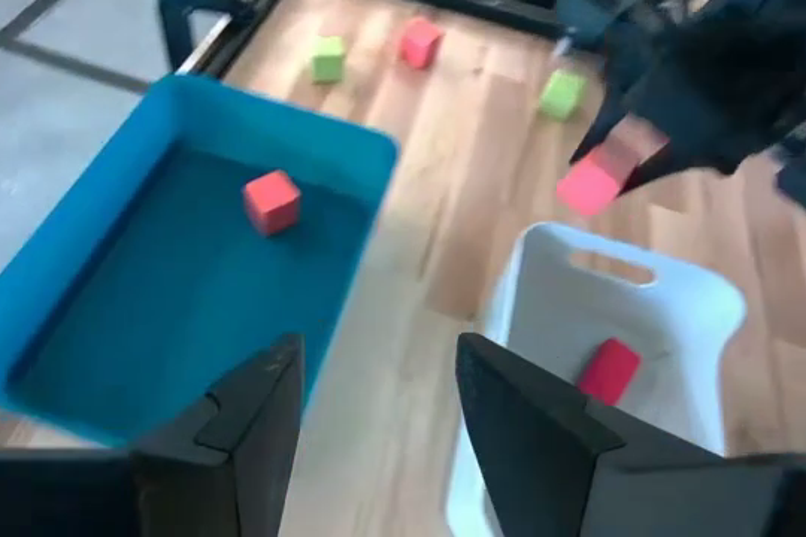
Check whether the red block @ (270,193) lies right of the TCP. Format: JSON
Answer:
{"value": false}
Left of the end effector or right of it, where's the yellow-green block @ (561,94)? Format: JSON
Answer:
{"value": "right"}
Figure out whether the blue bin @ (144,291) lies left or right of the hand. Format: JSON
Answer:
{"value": "left"}
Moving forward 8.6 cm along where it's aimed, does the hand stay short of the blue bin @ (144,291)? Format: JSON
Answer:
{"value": true}
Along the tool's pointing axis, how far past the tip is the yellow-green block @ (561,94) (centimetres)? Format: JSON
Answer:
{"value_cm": 38.9}
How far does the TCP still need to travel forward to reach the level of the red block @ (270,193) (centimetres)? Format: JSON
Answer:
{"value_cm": 25.5}
